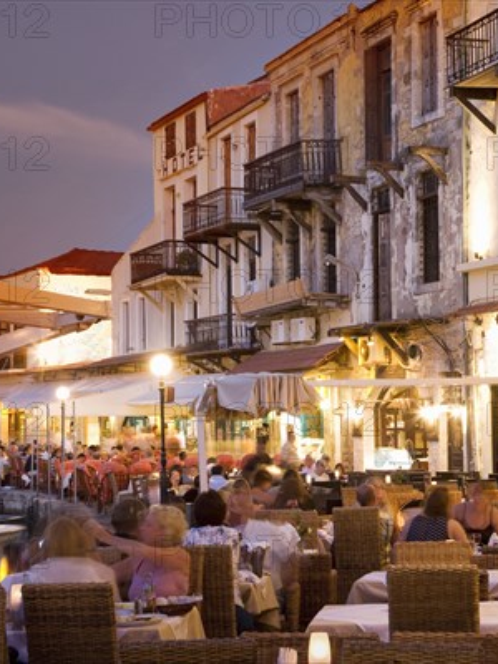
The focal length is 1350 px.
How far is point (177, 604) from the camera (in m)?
8.328
